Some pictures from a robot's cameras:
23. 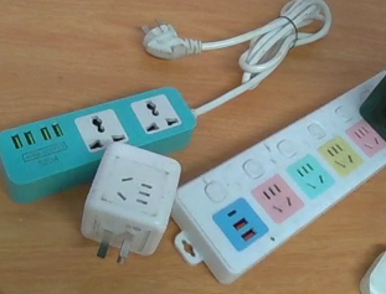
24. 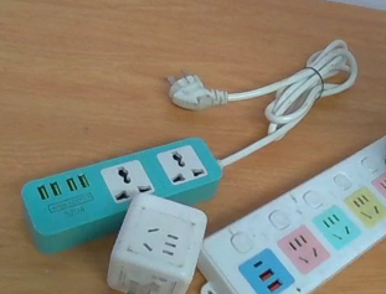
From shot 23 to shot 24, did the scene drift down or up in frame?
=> Down
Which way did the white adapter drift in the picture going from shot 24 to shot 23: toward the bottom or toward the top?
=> Toward the top
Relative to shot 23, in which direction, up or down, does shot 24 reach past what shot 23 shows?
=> Up
